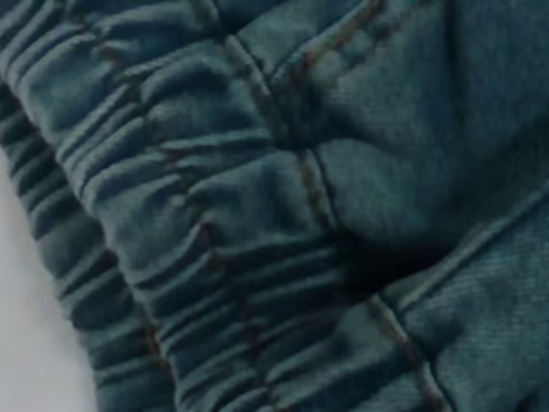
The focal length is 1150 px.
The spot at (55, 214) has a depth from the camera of 217 mm.
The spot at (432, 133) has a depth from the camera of 208 mm.
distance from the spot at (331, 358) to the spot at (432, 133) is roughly 45 mm
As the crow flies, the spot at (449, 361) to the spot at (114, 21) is 86 mm.
